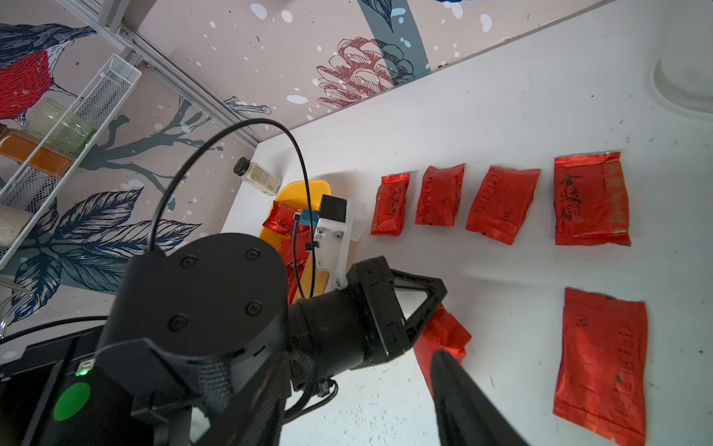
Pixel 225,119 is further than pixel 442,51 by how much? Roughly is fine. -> 28 cm.
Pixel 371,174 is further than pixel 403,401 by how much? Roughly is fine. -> 19 cm.
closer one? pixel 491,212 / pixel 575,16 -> Pixel 491,212.
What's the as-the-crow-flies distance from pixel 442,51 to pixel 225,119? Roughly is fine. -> 65 cm.
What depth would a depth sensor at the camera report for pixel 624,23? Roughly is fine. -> 33 cm.
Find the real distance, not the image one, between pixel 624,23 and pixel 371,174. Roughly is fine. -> 39 cm.
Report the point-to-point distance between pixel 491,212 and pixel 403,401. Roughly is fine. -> 23 cm.
